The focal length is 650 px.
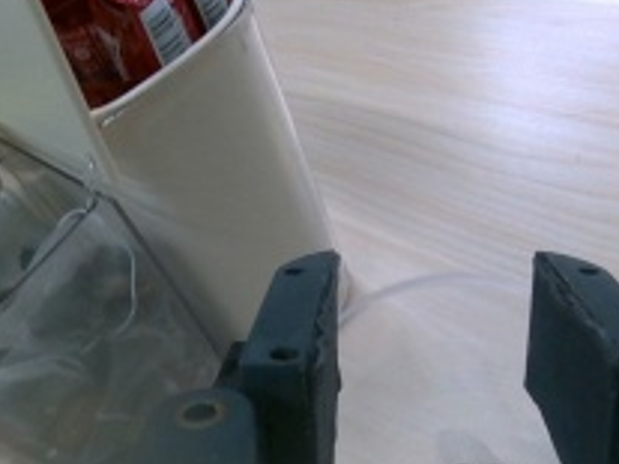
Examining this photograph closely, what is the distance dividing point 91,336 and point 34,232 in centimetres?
7.6

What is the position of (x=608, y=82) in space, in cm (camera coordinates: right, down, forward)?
(15.9, -8.0, 33.4)

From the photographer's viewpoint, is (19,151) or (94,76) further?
(19,151)

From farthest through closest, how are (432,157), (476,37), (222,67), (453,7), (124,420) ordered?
(453,7) → (476,37) → (432,157) → (124,420) → (222,67)

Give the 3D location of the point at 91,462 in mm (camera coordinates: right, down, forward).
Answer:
(-69, 74, 212)

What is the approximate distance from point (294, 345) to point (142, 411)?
0.499 ft

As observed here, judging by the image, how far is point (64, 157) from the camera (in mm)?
185

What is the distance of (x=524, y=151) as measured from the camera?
316 mm

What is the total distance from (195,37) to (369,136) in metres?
0.19

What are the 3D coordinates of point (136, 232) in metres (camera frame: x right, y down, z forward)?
(-0.050, 0.000, 0.196)

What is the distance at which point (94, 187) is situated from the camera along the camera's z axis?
0.600 feet

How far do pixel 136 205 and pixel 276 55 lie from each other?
30.2 cm

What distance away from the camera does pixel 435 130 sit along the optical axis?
351mm

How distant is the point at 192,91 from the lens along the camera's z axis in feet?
0.60

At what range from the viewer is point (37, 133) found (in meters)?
0.19

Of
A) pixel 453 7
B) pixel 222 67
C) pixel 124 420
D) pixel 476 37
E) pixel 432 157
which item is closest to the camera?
pixel 222 67

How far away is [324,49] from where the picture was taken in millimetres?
453

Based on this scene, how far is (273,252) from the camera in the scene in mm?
228

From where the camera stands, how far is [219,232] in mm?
210

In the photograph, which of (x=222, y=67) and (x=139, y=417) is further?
(x=139, y=417)

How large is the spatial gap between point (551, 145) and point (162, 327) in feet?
0.68

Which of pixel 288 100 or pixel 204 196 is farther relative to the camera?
pixel 288 100

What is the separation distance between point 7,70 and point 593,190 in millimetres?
232
